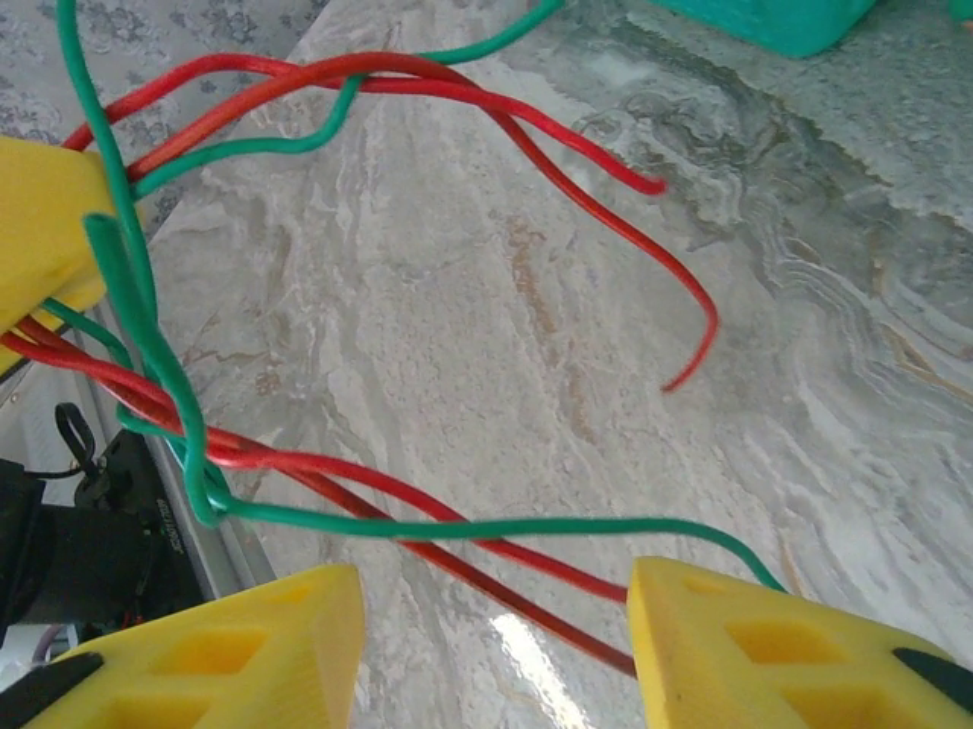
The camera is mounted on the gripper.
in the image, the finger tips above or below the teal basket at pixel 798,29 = below
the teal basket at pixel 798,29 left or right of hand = right
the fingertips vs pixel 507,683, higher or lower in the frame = higher
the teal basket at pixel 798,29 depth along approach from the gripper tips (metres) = 0.18
